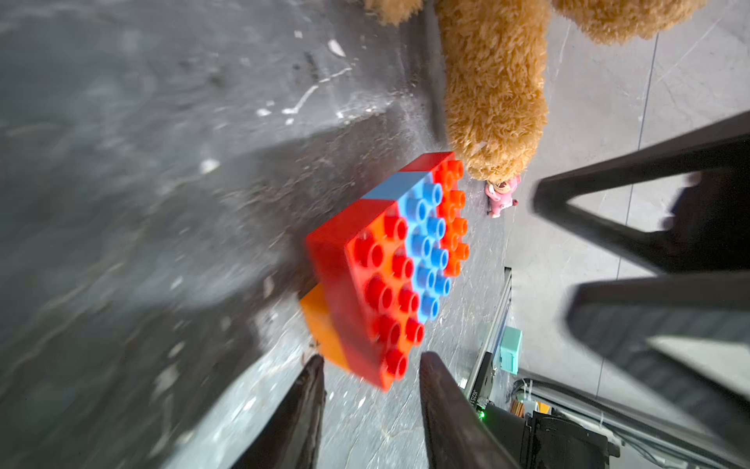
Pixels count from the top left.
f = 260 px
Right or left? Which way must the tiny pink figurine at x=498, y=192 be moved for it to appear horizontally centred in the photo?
left

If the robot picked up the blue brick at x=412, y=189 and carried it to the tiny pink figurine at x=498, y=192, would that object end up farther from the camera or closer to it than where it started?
farther

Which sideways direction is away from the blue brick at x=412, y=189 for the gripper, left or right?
left

